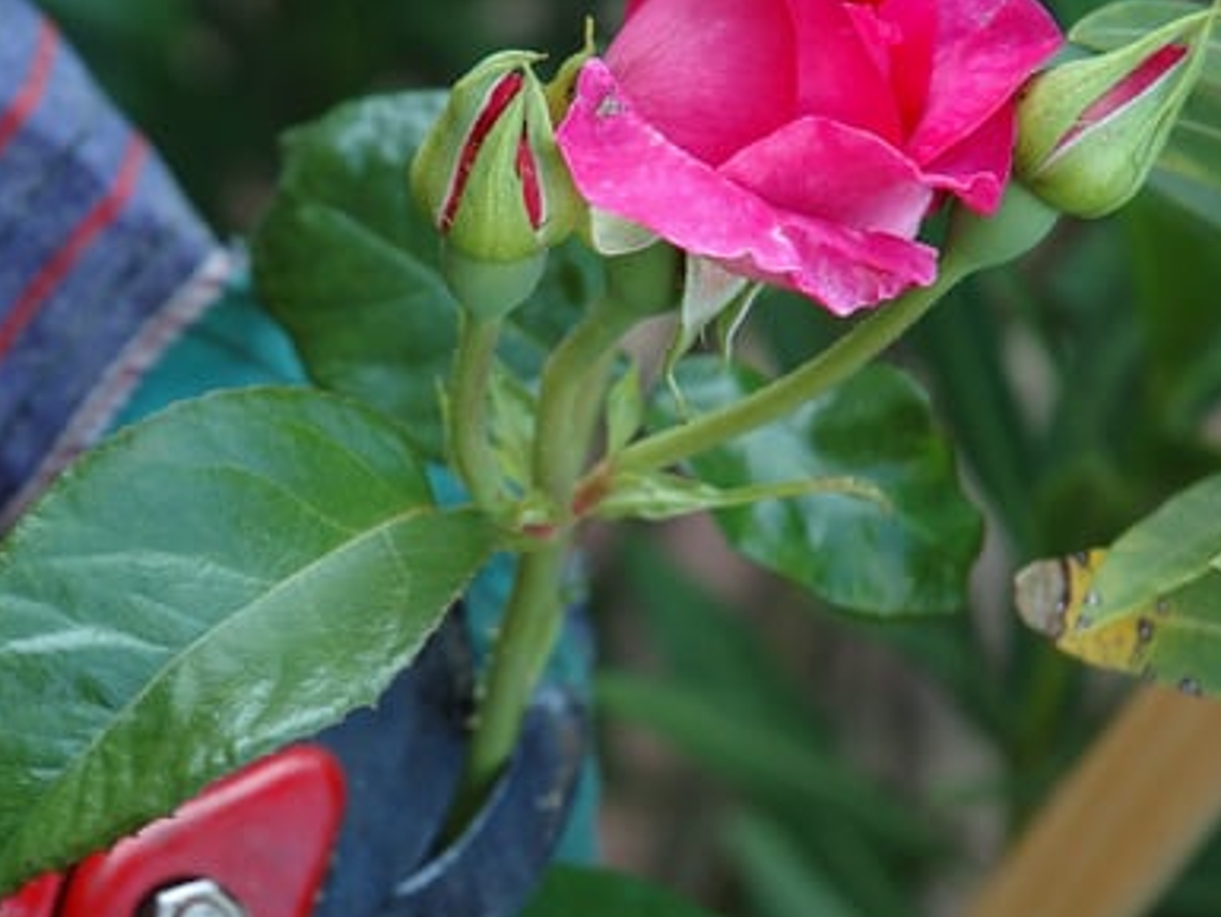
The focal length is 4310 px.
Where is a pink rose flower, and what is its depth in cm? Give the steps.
Location: (807, 84)
Edge pixels: (566, 160), (1035, 1)
Size in the image = sqrt((1035 - 566)^2 + (160 - 1)^2) = 495 px
True size: about 6.3 cm
Depth = focal length * true size / size in the image = 4310 * 6.3 / 495 = 54.9 cm
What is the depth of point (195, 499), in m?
0.575
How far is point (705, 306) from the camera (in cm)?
55.6
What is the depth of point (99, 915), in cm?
63.8
